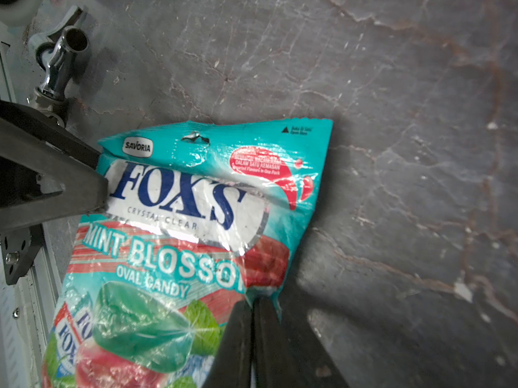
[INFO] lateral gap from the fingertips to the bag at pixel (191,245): left 2.7 cm
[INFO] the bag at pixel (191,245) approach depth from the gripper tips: 1.6 cm
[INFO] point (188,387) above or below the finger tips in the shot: below
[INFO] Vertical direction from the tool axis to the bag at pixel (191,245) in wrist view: up
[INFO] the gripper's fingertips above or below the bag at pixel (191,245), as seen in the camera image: below
